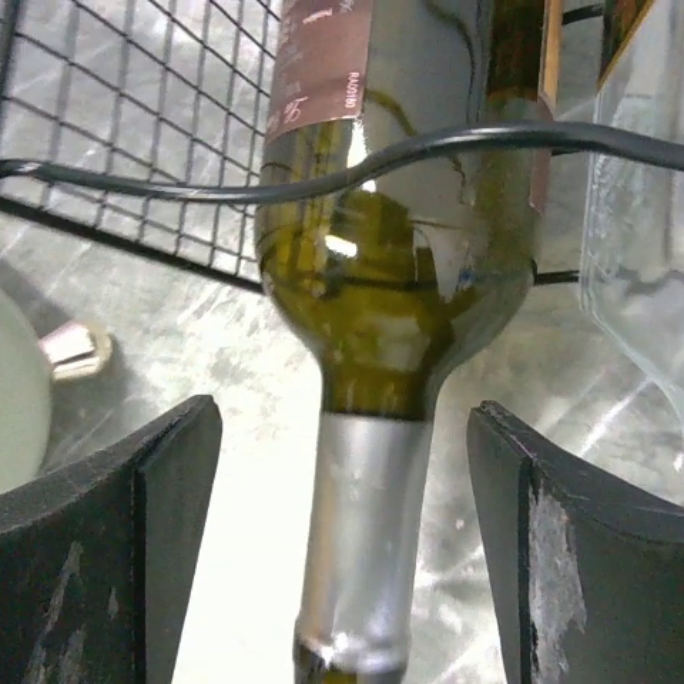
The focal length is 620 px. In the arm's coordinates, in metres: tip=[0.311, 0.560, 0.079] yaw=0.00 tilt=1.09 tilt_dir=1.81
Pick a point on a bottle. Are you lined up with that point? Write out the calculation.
Bottle: pixel (395, 260)
Going straight down, the gripper lands at: (343, 416)
Error right in the image ≈ 0.018 m
Error up in the image ≈ 0.034 m
Image right, in the arm's axes = (cos(yaw), sin(yaw)) = (cos(0.00), sin(0.00)) = (1.000, 0.000)
Image up, in the arm's axes = (-sin(yaw), cos(yaw)) = (0.000, 1.000)
Move = error right · image right + error up · image up = 0.018 · (1.000, 0.000) + 0.034 · (0.000, 1.000) = (0.018, 0.034) m
Target = tip + move = (0.311, 0.560) + (0.018, 0.034) = (0.329, 0.594) m
Length of the move = √(0.018² + 0.034²) = 0.038 m
Lined up (within 0.02 m)? 0.038 ≥ 0.02, so no
